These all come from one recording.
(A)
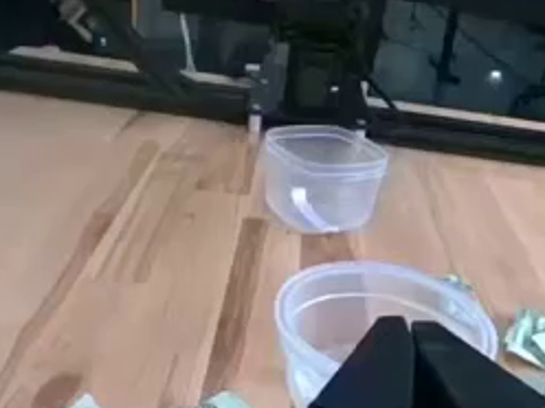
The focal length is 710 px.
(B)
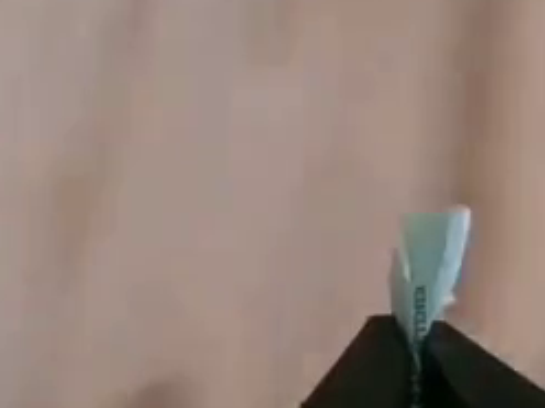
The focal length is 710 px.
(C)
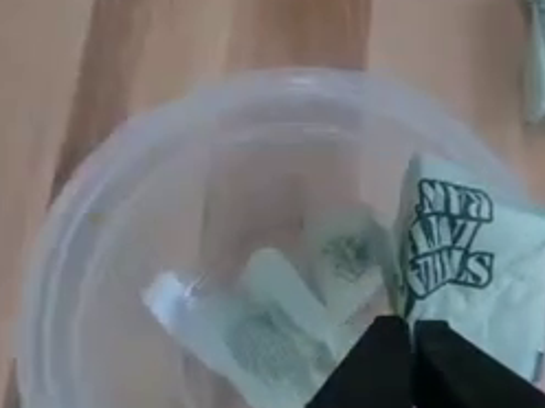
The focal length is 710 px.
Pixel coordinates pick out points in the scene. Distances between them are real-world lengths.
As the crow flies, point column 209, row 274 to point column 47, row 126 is 7.0 centimetres.
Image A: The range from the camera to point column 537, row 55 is 355.1 centimetres.
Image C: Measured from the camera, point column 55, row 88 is 22.9 centimetres away.
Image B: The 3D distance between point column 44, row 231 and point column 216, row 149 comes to 4.8 centimetres.
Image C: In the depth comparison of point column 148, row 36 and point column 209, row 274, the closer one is point column 209, row 274.
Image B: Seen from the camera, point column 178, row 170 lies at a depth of 19.2 centimetres.
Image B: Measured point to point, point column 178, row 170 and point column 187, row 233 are 1.8 centimetres apart.
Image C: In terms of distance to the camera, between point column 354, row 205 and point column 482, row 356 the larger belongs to point column 354, row 205.
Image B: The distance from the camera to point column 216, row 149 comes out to 19.6 centimetres.
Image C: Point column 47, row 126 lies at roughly 22.4 centimetres from the camera.
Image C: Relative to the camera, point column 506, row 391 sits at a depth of 7.7 centimetres.
